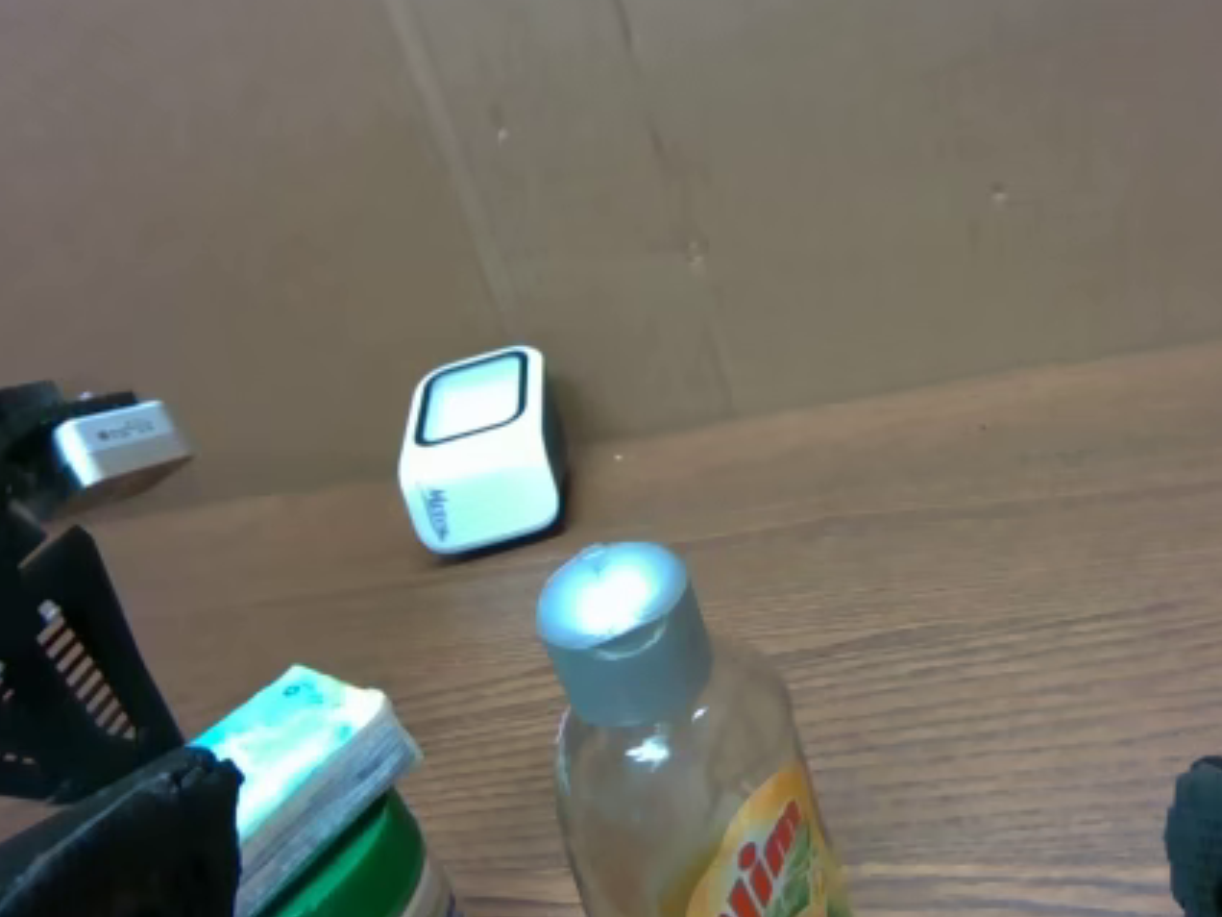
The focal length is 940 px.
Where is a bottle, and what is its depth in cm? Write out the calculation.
Position in the image: (690, 817)
Edges: (561, 813), (795, 742)
Span in pixels = sqrt((795 - 561)**2 + (813 - 742)**2) = 245 px
Actual span ~ 5.2 cm
Distance = focal length * actual span / span in pixels = 940 * 5.2 / 245 = 20.0 cm
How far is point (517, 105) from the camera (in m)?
0.583
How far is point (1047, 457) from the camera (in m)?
0.497
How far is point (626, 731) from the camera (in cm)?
18.4
